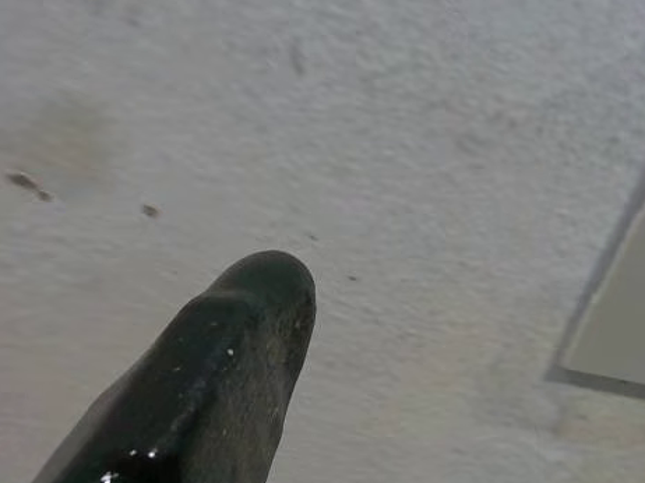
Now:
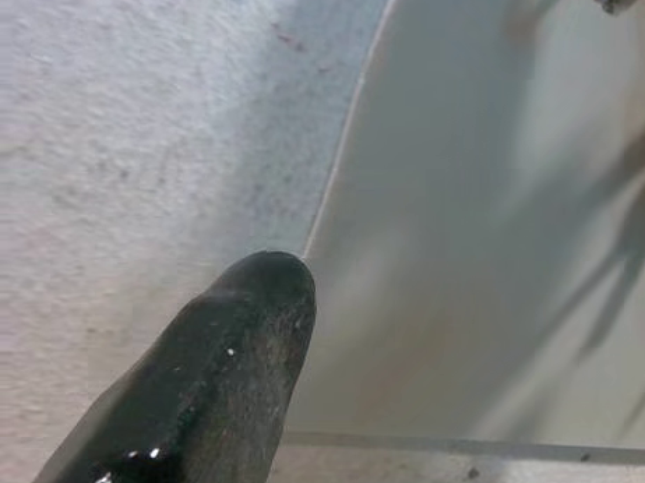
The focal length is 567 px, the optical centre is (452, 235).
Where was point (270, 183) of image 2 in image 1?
[625, 136]
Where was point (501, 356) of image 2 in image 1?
out of view
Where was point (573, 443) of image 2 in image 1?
out of view
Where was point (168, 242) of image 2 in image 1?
[535, 187]
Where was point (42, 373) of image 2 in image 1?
[422, 299]
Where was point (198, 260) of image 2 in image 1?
[556, 206]
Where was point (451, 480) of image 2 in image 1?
out of view
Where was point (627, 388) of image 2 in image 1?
out of view
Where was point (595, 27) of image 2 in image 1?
out of view
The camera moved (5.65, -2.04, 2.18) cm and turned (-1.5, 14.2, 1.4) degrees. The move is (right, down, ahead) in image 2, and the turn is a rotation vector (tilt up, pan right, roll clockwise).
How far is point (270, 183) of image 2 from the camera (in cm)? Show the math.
Match in image 1: (625, 136)
Lens distortion: small
Corrected for the turn = (625, 136) rotated by (1.5, -14.2, -1.4) degrees = (477, 123)
Parallax in x = 477 - 270 = 207 px
Pixels from centre = 477 - 452 = 25 px
Depth = (focal length · move right - pixels from centre · move ahead) / parallax = (567 · 5.65 - 25 · 2.18) / 207 = (3203.55 - 54.5) / 207 = 3149.05 / 207 = 15.2 cm
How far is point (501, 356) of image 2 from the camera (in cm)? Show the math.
Match in image 1: out of view, so can't triangulate
Estimated depth ≈ 20.5 cm
